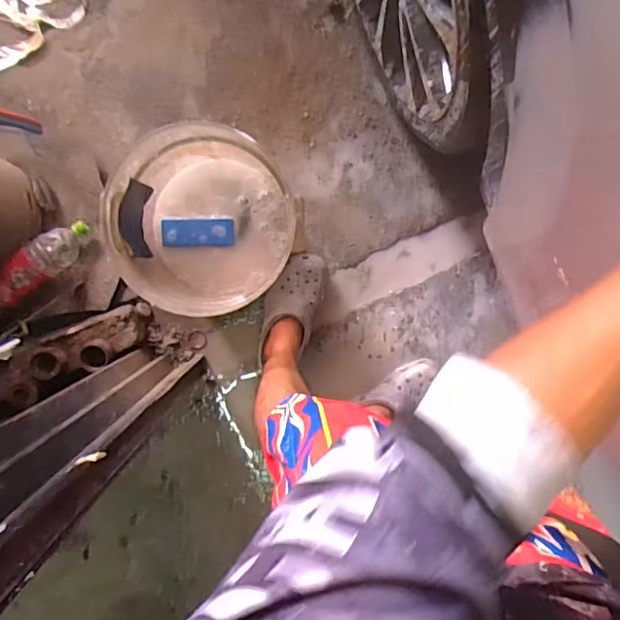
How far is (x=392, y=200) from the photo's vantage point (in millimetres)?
1186

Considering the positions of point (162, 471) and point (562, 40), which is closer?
point (562, 40)

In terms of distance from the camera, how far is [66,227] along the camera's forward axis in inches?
44.79

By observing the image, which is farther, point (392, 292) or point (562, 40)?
point (392, 292)

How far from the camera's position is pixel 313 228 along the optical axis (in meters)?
1.166

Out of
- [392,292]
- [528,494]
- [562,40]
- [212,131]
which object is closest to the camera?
[528,494]

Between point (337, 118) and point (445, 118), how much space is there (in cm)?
36.5

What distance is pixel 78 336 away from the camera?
1081 mm

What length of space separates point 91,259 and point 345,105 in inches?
25.07

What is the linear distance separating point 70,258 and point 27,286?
0.105 metres

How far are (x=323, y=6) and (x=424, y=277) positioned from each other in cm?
60.8

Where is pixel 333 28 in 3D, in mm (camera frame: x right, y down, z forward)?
(49, -586, 1124)

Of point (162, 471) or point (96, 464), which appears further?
point (162, 471)

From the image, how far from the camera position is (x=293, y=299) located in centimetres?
114.4

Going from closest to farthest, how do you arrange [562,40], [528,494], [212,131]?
[528,494]
[562,40]
[212,131]

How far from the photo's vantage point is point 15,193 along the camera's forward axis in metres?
1.088

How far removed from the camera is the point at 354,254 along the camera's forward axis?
1.192m

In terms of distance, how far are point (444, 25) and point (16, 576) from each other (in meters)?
0.769

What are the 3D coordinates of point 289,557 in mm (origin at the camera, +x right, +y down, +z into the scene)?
(-8, 98, 215)

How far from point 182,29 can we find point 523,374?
3.671 ft

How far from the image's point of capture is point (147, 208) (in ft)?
3.455

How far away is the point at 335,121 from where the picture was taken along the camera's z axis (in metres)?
1.159

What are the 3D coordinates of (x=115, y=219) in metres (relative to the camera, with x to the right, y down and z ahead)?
(-0.323, -0.151, 0.902)
